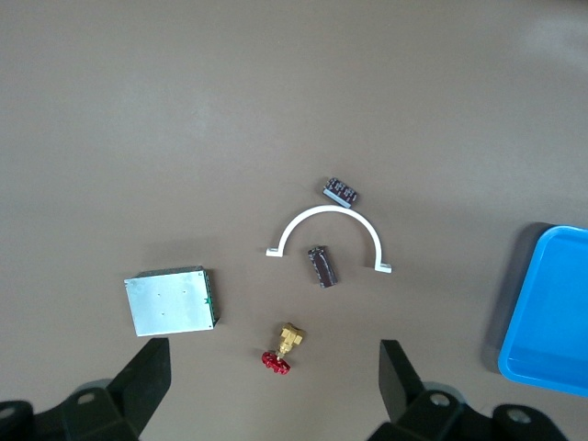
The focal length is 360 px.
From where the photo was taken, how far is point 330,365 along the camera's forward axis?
0.611 meters

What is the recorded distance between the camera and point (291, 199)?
22.34 inches

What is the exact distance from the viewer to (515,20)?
51.5 centimetres

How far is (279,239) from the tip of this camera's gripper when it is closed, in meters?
0.416

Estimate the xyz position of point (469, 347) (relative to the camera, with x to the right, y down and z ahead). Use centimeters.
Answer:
(29.2, 20.8, 59.7)

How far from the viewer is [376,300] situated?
590 mm

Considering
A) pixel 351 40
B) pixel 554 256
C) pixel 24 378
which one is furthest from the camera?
pixel 24 378

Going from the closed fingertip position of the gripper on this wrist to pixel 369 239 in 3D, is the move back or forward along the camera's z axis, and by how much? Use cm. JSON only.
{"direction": "forward", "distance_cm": 40.9}

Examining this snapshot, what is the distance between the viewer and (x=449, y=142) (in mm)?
545

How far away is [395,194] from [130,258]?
44.8cm

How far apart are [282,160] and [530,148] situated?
1.255 feet

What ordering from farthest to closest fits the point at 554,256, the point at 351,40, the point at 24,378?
the point at 24,378 → the point at 554,256 → the point at 351,40

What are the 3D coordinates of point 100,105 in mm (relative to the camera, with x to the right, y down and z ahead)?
(-308, -187, 554)

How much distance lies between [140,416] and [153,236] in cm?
49.7

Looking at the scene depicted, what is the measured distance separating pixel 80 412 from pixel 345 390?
1.934 feet

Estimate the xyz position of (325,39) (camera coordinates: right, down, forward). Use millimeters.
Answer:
(43, -276, 528)

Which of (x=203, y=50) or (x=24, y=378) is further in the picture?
(x=24, y=378)

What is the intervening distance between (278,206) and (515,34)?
434 millimetres

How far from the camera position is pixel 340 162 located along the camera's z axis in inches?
21.87

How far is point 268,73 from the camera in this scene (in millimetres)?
538

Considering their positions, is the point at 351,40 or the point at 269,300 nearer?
the point at 351,40

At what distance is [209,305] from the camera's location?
56.4cm

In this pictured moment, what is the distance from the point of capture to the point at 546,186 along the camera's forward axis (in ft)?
1.807

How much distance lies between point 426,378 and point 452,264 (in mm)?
205

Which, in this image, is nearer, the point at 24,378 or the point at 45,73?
the point at 45,73

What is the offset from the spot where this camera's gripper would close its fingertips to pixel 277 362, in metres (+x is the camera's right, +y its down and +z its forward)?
(-0.022, 0.164, 0.417)

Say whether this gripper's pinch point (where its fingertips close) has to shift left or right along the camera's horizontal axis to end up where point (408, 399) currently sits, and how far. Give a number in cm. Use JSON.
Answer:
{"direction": "right", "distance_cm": 4.6}
